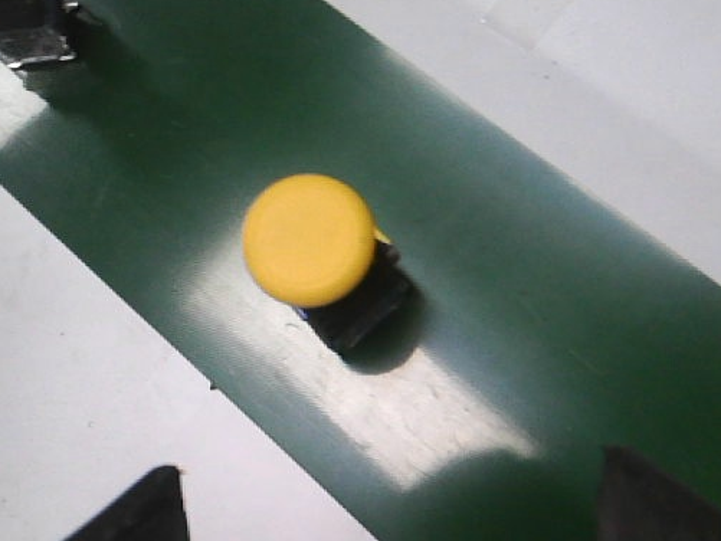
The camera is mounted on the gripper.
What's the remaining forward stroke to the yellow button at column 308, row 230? approximately 3.4 in
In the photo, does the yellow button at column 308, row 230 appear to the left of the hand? yes
